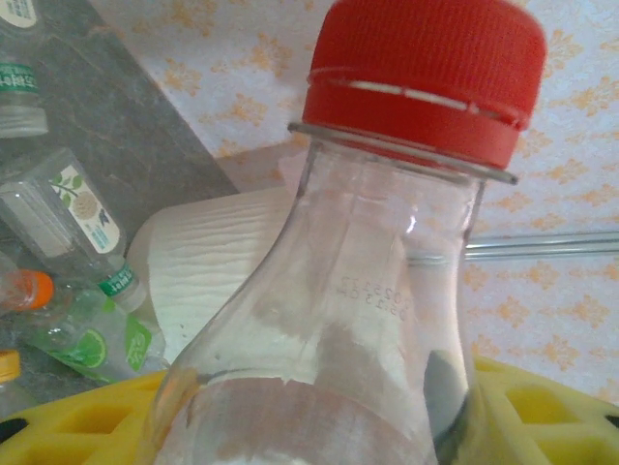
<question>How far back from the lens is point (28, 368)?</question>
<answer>about 31.4 cm</answer>
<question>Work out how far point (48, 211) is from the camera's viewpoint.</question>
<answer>about 28.2 cm</answer>
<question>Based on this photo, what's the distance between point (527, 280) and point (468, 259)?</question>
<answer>about 11.1 cm</answer>
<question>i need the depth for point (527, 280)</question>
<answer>about 71.8 cm</answer>
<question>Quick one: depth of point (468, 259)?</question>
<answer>about 77.0 cm</answer>
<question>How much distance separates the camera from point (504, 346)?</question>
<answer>about 67.5 cm</answer>
